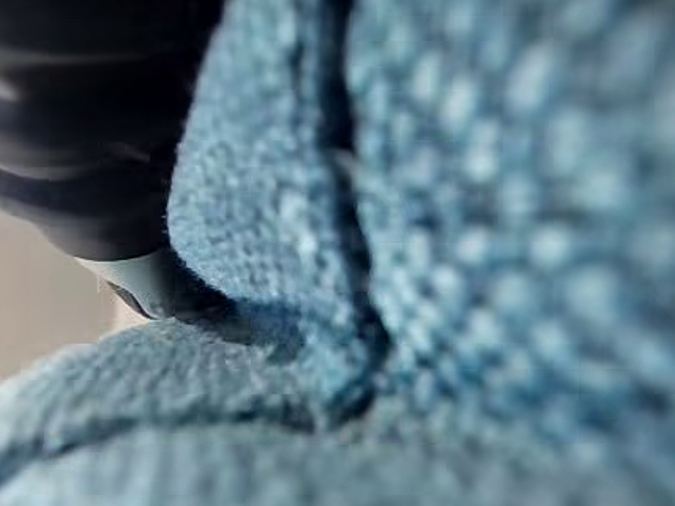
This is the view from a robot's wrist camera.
[request] So how far is the spot at pixel <391, 109> from the cushion located at <557, 155> in centimeters?
[reply] 1.8
[request] So is the spot at pixel <357, 167> further from the camera than 7.7 cm, would you say?
[reply] No.
[request] Determine whether the spot at pixel <372, 380> is located at a distance greater than 10 cm from the camera.
[reply] No.
[request] Is the cushion located at <557, 155> in excess of 2 cm from the lens?
[reply] Yes.
[request] depth of the spot at pixel <384, 306>
Report lengths in centimeters.
[reply] 5.3
[request] How long would a straight line from the spot at pixel <384, 306> to the spot at pixel <372, 380> be in centimeters?
[reply] 0.9
[request] How far does the spot at pixel <391, 109> lie from the point of view of this shot in centimeters?
[reply] 5.3
